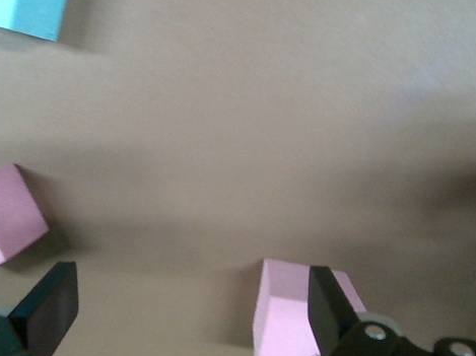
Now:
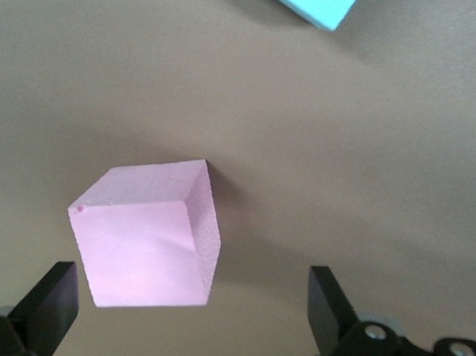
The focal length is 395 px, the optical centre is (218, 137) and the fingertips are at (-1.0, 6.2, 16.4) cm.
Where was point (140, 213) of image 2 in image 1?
out of view
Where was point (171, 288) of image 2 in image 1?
out of view
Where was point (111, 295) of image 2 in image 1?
out of view
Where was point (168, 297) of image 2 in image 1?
out of view
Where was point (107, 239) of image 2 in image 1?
out of view
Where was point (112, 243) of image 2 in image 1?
out of view
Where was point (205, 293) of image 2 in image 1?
[4, 252]
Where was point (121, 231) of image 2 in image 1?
out of view
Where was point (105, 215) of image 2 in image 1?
out of view
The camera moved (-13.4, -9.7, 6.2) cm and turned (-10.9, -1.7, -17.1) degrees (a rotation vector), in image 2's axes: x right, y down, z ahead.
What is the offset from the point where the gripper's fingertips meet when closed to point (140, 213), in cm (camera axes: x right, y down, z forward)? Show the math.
Match in image 1: out of view, so can't triangulate
Depth by eye ≈ 19.4 cm
Right of the camera = (x − centre x) × depth / focal length = (140 − 218) × 19.4 / 395 = -3.8 cm
Down from the camera = (y − centre y) × depth / focal length = (213 − 137) × 19.4 / 395 = 3.7 cm
From the fingertips = (right, down, depth) − fingertips = (-3.8, 3.7, 19.4) − (-1.0, 6.2, 16.4) = (-2.8, -2.5, 3.0) cm
Between the fingers? no
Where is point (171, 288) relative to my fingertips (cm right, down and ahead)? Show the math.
Match in image 1: out of view, so can't triangulate
Depth by eye ≈ 20.3 cm
Right of the camera = (x − centre x) × depth / focal length = (171 − 218) × 20.3 / 395 = -2.4 cm
Down from the camera = (y − centre y) × depth / focal length = (288 − 137) × 20.3 / 395 = 7.8 cm
From the fingertips = (right, down, depth) − fingertips = (-2.4, 7.8, 20.3) − (-1.0, 6.2, 16.4) = (-1.4, 1.6, 3.9) cm
Between the fingers? no
